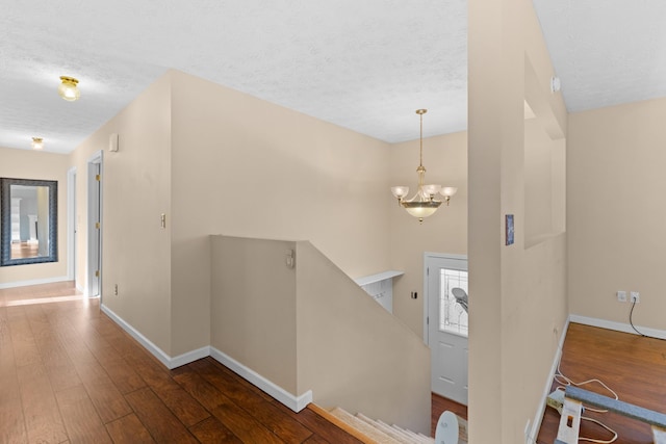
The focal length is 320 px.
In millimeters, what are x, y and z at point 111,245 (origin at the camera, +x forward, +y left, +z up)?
(3678, 2568, -278)

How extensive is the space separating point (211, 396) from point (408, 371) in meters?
1.83

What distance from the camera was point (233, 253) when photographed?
263 centimetres

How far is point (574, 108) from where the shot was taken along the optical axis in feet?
12.6

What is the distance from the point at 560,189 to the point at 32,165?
8248 millimetres

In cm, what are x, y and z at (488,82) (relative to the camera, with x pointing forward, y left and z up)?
(143, -70, 63)

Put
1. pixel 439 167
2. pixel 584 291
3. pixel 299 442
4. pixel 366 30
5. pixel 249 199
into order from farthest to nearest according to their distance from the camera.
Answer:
1. pixel 439 167
2. pixel 584 291
3. pixel 249 199
4. pixel 366 30
5. pixel 299 442

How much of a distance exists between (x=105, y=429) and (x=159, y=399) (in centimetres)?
34

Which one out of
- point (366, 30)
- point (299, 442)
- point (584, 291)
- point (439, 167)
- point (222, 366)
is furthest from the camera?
point (439, 167)

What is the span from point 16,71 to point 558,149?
5.44 meters

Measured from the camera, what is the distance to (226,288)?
2.70 meters

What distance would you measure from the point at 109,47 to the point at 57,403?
8.27 feet

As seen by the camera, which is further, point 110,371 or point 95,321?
point 95,321

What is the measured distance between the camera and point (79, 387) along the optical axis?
2.30 meters

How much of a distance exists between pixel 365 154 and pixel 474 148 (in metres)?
3.67

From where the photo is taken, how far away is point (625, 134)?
3705 mm

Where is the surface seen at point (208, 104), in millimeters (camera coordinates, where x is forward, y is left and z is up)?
(2912, 1143, 1081)

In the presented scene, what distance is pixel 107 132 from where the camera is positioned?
398 cm

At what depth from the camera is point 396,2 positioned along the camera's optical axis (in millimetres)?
1920

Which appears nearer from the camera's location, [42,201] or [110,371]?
[110,371]

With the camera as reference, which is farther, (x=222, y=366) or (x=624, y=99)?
(x=624, y=99)

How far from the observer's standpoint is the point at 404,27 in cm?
217

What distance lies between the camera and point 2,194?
5.31 m
